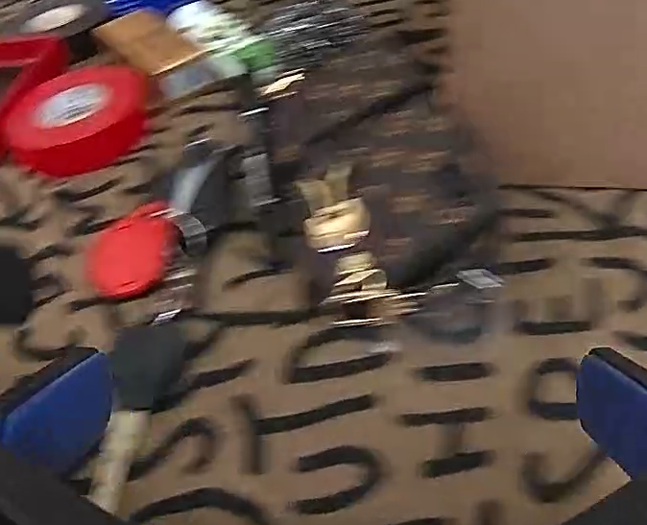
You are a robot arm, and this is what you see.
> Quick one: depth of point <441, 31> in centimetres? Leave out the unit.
38.3
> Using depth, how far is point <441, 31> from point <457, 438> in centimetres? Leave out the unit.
25.7
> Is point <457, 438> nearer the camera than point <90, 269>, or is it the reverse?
point <457, 438>
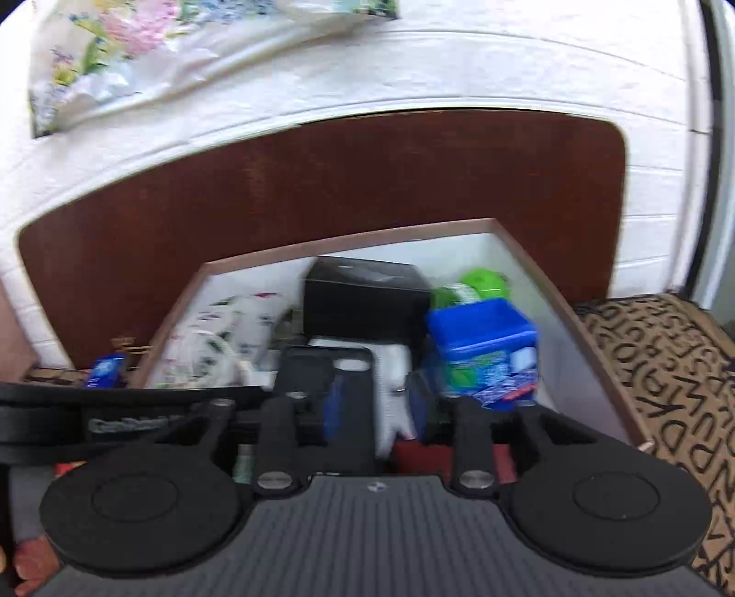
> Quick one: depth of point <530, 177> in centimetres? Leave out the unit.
30.9
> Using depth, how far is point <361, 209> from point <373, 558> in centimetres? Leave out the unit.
31.0
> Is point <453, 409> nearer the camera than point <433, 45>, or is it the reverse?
point <453, 409>
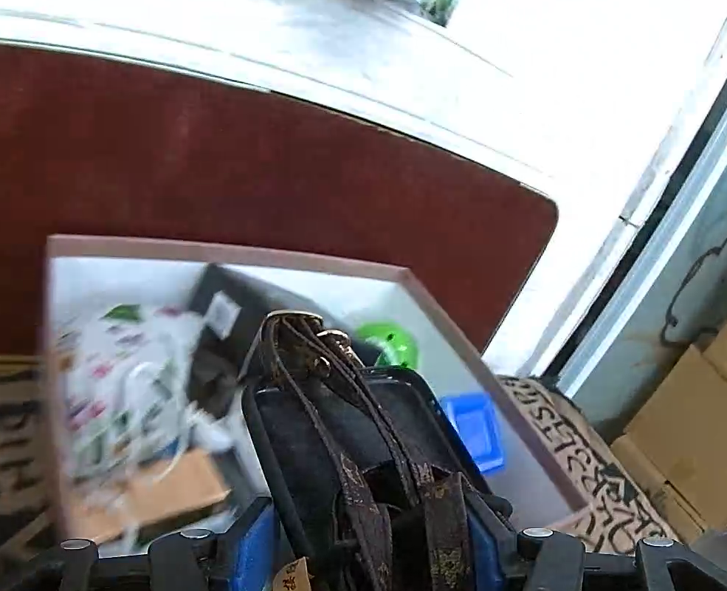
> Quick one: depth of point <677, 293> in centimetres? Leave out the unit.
96.5
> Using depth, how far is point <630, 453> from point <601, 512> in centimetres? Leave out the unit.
75.3
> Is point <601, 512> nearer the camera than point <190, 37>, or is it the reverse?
point <190, 37>
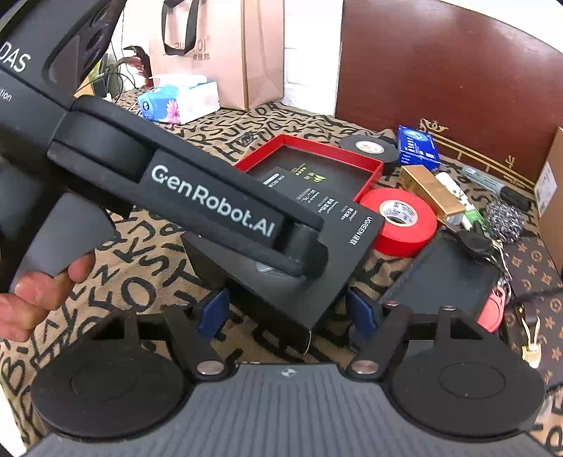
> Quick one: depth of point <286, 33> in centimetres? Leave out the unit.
40.7
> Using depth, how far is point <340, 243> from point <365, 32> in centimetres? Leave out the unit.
38.7
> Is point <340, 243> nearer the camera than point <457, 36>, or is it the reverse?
point <340, 243>
